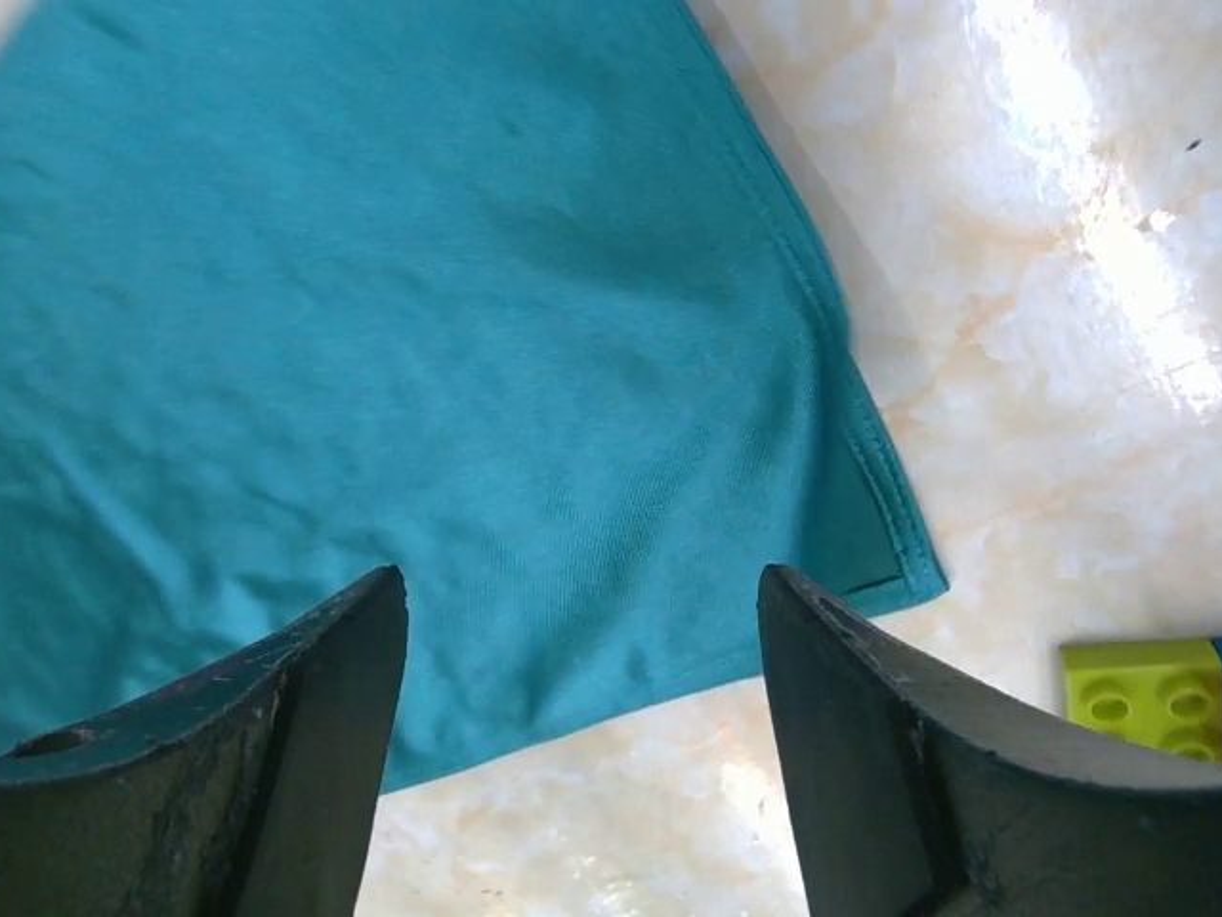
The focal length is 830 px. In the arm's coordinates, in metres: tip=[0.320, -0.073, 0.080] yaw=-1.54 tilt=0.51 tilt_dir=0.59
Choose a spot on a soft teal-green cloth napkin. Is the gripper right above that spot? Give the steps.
Soft teal-green cloth napkin: pixel (331, 291)
Going straight down, the gripper lands at: (662, 440)
Error right in the image ≈ -0.088 m
Error up in the image ≈ 0.031 m
Image right, in the arm's axes = (cos(yaw), sin(yaw)) = (cos(-1.54), sin(-1.54)) = (0.031, -1.000)
Image up, in the arm's axes = (-sin(yaw), cos(yaw)) = (1.000, 0.031)
Move = error right * image right + error up * image up = -0.088 * (0.031, -1.000) + 0.031 * (1.000, 0.031) = (0.028, 0.089) m
New position = tip + move = (0.320, -0.073) + (0.028, 0.089) = (0.348, 0.016) m
Length of the move = sqrt(0.028^2 + 0.089^2) = 0.093 m
Lined up (within 0.02 m)? 0.093 >= 0.02, so no
